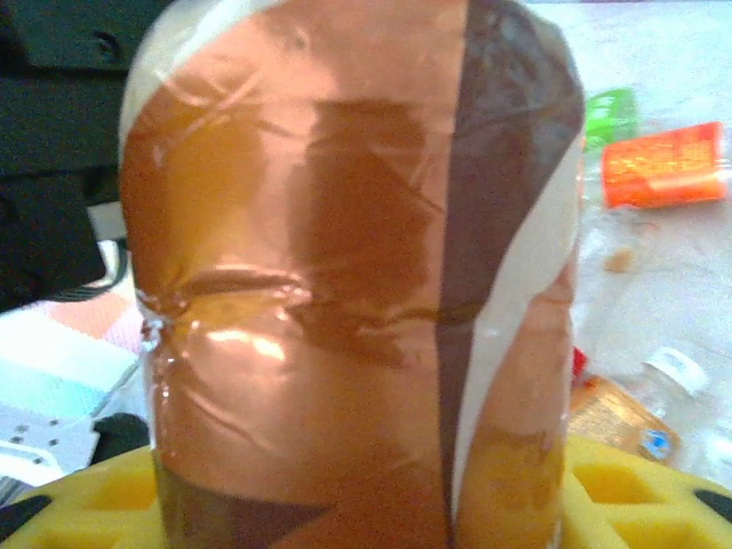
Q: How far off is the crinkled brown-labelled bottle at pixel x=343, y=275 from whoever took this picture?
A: 49 mm
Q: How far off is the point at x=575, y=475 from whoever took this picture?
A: 67 mm
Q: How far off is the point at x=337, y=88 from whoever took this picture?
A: 48 mm
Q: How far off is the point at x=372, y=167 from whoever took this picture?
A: 49 mm
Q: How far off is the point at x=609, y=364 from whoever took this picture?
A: 341 mm
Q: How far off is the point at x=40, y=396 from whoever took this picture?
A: 727 mm
